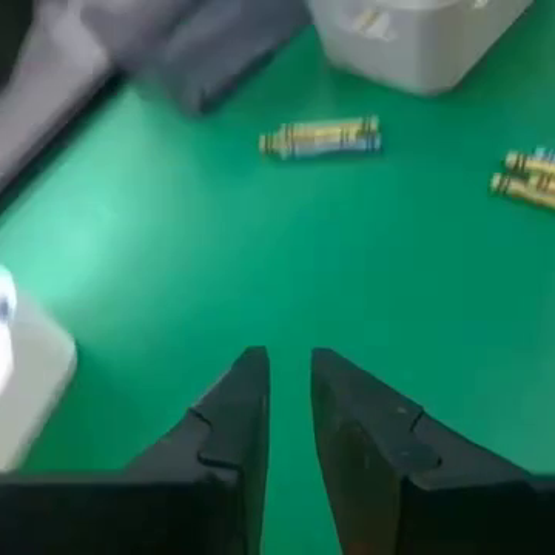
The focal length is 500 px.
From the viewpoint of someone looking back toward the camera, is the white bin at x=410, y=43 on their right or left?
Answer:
Left
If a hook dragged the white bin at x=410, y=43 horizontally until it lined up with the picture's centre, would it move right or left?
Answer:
Left
